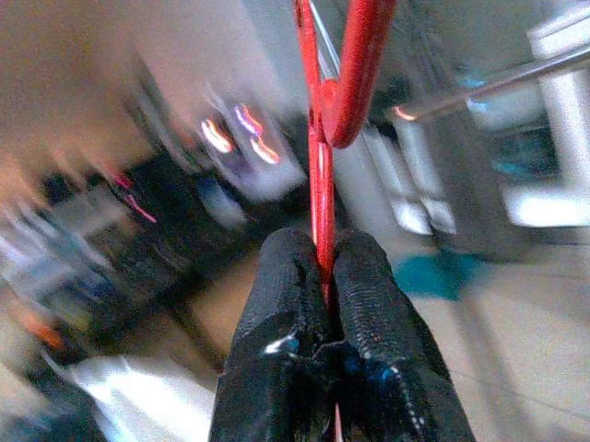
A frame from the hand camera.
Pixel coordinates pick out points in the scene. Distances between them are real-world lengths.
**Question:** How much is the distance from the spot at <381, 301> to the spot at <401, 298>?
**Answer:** approximately 0.5 cm

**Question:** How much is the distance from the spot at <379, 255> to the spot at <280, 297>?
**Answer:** approximately 2.7 cm

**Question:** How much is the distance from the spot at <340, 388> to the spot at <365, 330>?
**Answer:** approximately 1.2 cm

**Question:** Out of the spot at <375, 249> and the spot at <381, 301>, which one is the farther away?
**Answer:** the spot at <375, 249>

